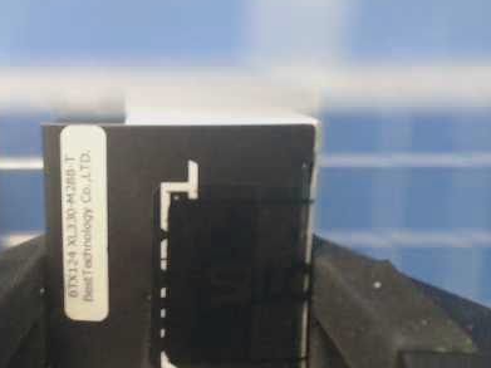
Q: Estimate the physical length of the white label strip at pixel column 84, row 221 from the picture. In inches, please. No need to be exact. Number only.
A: 1
